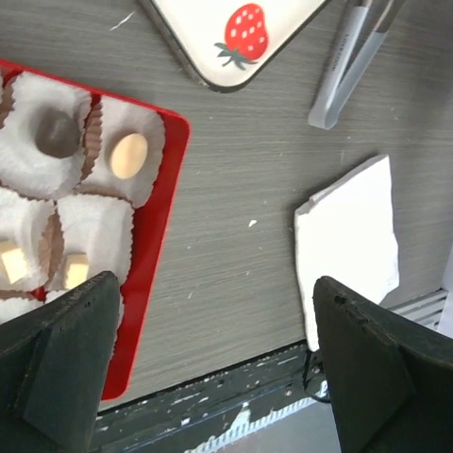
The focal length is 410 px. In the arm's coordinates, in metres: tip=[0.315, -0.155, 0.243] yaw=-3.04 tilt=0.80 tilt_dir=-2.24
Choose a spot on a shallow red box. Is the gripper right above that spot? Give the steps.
Shallow red box: at (151, 245)
Spot straight below the gripper: (58, 179)
Error right in the picture ≈ 0.061 m
Error up in the picture ≈ -0.060 m
Picture right, in the arm's axes = (cos(yaw), sin(yaw)) = (cos(-3.04), sin(-3.04)) = (-0.995, -0.101)
Picture up, in the arm's axes = (-sin(yaw), cos(yaw)) = (0.101, -0.995)
Move = error right × picture right + error up × picture up = 0.061 × (-0.995, -0.101) + (-0.060) × (0.101, -0.995) = (-0.067, 0.054) m
Goal = tip + move = (0.315, -0.155) + (-0.067, 0.054) = (0.248, -0.101) m
Distance to move = √((-0.067)² + 0.054²) = 0.086 m
Lined up (within 0.02 m)? 0.086 ≥ 0.02, so no
